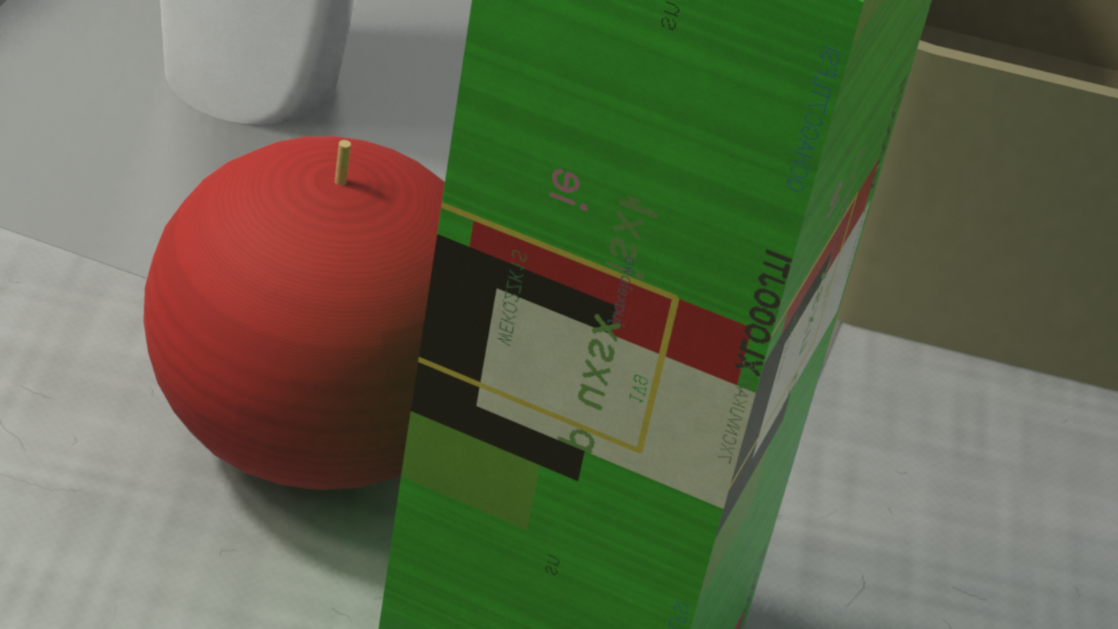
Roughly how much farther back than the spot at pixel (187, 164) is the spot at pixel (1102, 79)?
0.095 meters
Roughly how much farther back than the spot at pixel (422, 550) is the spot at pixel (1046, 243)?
0.129 meters
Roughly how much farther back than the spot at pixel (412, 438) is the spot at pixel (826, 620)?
0.091 meters
